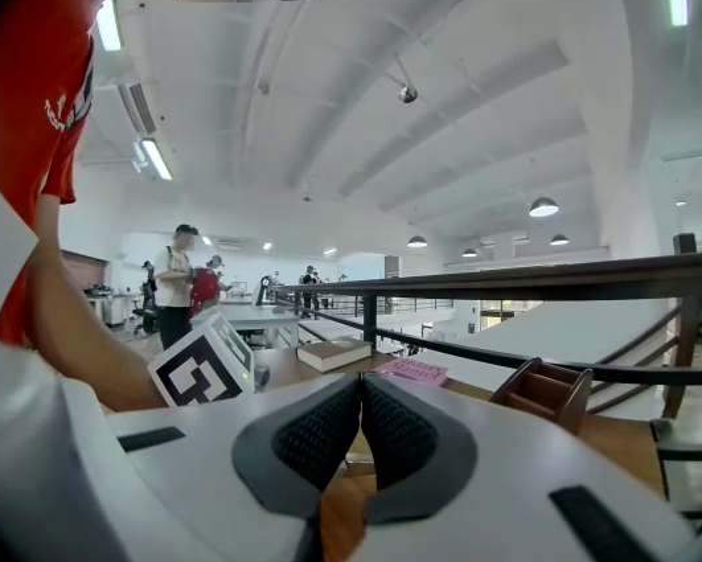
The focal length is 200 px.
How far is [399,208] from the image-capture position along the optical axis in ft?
18.632

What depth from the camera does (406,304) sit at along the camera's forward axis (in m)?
7.161

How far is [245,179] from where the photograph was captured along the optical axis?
3.858 meters

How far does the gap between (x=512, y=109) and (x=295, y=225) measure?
16.995 feet

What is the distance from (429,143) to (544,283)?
3.982 metres

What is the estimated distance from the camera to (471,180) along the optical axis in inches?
157.11

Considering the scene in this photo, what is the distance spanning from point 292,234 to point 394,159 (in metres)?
3.071

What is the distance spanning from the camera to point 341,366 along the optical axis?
0.626 meters

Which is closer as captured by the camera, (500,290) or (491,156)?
(500,290)

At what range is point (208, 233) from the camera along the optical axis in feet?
13.498

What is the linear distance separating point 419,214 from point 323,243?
3320 millimetres

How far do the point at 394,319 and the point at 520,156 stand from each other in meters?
5.884

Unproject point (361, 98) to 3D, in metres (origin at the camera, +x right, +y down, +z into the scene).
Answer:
(0.108, -2.461, 2.095)

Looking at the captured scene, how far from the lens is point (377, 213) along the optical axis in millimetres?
6001

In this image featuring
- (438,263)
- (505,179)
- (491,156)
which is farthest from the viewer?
(438,263)

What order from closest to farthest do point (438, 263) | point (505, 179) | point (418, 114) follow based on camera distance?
point (418, 114), point (505, 179), point (438, 263)

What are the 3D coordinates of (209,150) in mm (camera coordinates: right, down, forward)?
(-2686, -2387, 2883)

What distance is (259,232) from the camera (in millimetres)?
4658

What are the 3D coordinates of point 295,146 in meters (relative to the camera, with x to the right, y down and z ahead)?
(-1.096, -2.559, 3.300)

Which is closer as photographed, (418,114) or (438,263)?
(418,114)

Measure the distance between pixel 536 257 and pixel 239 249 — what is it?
8933mm

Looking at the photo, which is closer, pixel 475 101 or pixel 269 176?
pixel 475 101

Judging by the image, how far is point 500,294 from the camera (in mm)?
425
